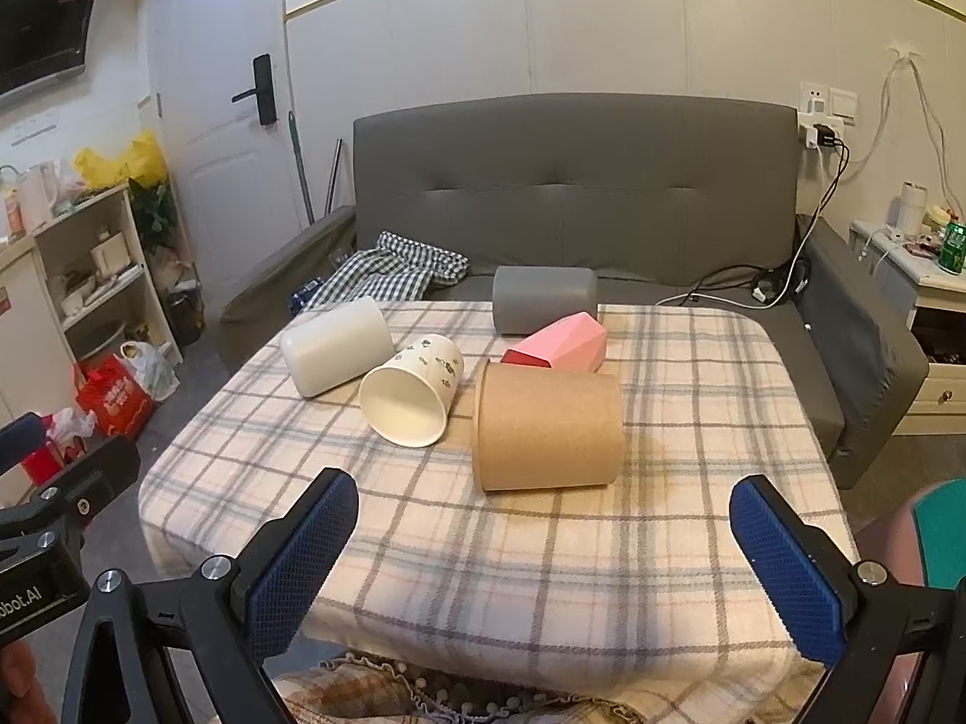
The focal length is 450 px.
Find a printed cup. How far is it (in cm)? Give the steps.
Location: (415, 391)
Opposite edges: (394, 357), (445, 433)
Size in the image = sqrt((445 - 394)**2 + (433 - 357)**2) = 92 px
Real size ~ 6.8 cm
Depth = focal length * real size / size in the image = 450 * 6.8 / 92 = 33.3 cm
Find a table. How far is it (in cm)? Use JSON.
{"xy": [546, 569], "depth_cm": 24.0}
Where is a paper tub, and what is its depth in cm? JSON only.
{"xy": [546, 427], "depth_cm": 24.8}
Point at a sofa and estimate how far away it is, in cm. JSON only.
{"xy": [575, 185], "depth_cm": 99.9}
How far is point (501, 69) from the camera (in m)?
0.995
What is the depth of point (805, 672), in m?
0.178
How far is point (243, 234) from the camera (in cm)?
144.6
